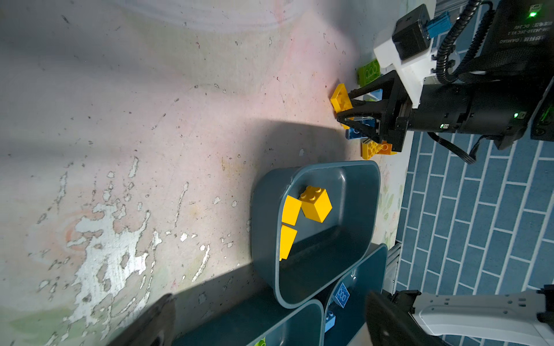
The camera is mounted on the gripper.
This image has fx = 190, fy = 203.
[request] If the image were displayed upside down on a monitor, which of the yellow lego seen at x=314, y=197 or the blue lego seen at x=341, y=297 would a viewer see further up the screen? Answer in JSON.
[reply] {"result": "the blue lego"}
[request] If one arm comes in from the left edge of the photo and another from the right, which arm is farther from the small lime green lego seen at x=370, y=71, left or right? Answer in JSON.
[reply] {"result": "left"}
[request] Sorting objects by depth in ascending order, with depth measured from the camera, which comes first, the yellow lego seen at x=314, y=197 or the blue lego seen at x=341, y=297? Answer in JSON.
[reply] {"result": "the yellow lego"}
